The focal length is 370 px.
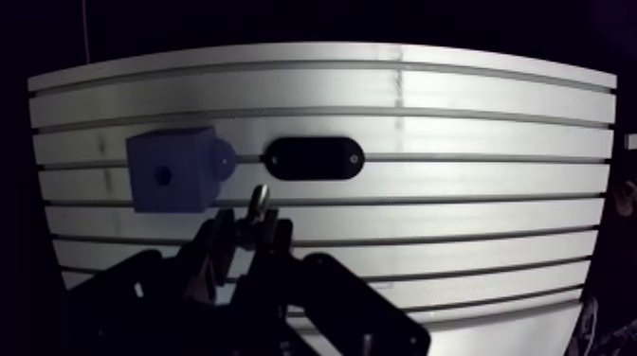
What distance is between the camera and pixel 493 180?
39.6 centimetres

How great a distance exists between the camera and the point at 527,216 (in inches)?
16.10

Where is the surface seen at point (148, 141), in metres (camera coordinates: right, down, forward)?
(-0.155, -0.043, 0.312)

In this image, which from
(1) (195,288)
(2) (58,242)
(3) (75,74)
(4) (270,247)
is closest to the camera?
(1) (195,288)

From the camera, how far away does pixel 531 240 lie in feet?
1.372

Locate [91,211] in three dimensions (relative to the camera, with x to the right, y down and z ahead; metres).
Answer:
(-0.288, 0.031, 0.405)

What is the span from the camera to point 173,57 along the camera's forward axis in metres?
0.358

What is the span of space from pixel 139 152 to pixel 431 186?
0.311 meters

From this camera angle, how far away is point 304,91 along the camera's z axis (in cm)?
37.0

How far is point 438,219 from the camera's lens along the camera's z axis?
40.8 centimetres

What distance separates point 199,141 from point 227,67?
0.099 metres

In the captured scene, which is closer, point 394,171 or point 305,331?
point 394,171

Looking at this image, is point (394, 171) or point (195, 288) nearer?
point (195, 288)

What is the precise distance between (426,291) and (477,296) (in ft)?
0.257

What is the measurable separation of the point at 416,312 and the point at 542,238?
0.659ft

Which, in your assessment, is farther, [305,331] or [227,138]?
[305,331]

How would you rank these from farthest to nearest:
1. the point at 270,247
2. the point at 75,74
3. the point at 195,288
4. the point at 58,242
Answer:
1. the point at 58,242
2. the point at 75,74
3. the point at 270,247
4. the point at 195,288

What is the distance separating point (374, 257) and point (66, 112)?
423 millimetres

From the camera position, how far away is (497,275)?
16.95 inches

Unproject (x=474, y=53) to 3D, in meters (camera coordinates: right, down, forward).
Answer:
(0.178, -0.150, 0.358)

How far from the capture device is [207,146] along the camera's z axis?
34.7 cm

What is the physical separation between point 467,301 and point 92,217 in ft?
1.667

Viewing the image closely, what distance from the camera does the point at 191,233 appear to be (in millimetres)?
413
